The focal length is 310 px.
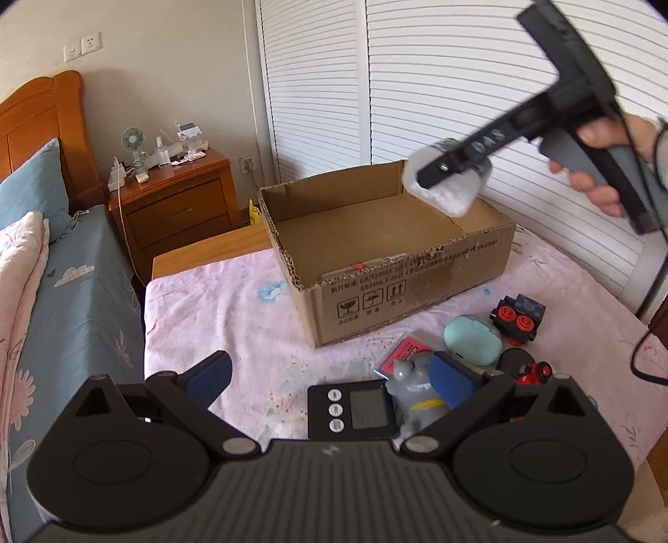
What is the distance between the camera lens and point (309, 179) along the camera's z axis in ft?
1.461

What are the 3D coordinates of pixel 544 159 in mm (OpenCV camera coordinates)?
(398, -225, 445)

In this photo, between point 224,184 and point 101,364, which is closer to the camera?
point 101,364

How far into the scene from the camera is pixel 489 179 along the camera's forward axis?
0.574 meters

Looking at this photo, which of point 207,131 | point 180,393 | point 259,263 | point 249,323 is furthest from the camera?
point 207,131

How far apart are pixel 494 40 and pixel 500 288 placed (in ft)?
1.571

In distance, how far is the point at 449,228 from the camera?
40.6 centimetres

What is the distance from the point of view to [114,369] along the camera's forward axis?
46.6cm

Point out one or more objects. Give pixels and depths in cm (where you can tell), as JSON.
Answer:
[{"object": "pink cloth", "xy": [251, 318], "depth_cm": 32.8}, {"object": "bottle", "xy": [363, 267]}]

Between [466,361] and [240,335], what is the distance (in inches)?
8.74

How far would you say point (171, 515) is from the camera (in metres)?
0.036

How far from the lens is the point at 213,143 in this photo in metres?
1.324

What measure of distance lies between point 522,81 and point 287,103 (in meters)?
1.031

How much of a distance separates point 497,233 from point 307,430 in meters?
0.264

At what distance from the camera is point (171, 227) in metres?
1.035

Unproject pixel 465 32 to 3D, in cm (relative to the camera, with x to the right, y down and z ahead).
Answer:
(27.0, -49.5, 42.9)

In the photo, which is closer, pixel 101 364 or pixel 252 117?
pixel 101 364

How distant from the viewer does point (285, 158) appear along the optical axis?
1401 millimetres
